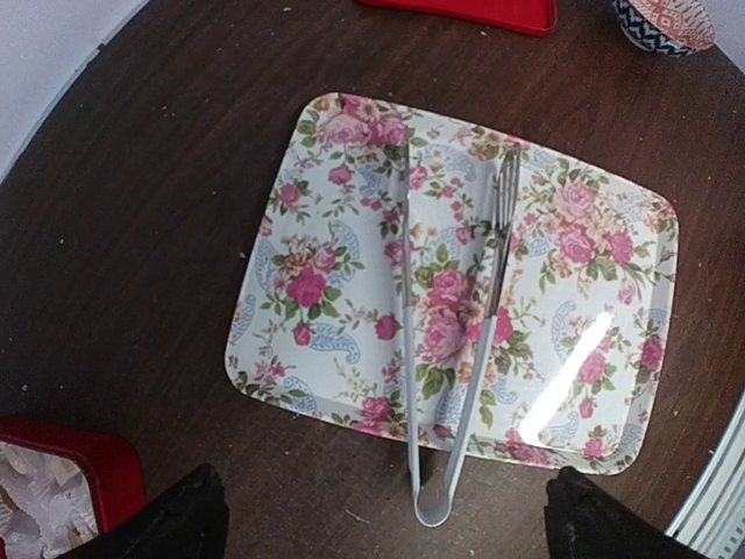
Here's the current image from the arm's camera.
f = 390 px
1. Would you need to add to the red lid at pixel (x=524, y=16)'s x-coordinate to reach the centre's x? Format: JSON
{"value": "no"}
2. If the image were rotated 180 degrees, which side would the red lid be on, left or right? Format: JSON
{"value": "left"}
